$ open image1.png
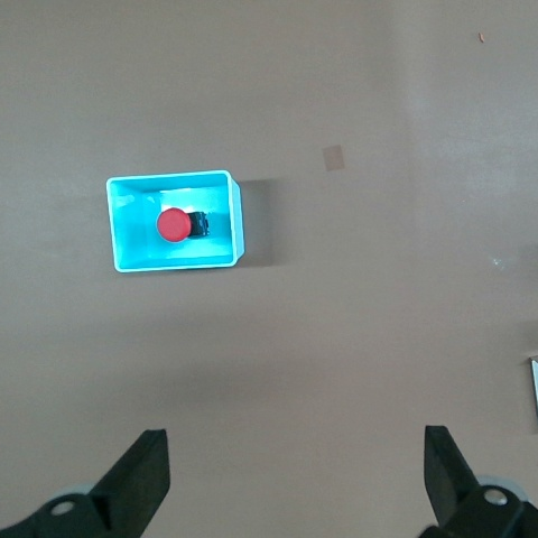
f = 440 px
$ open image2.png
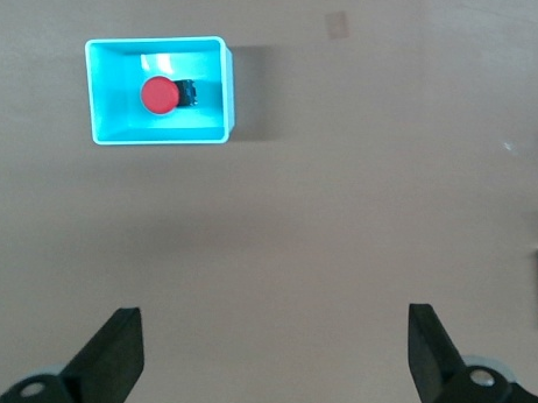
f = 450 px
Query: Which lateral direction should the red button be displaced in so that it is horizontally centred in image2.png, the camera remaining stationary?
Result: right
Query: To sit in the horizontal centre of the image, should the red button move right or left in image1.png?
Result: right
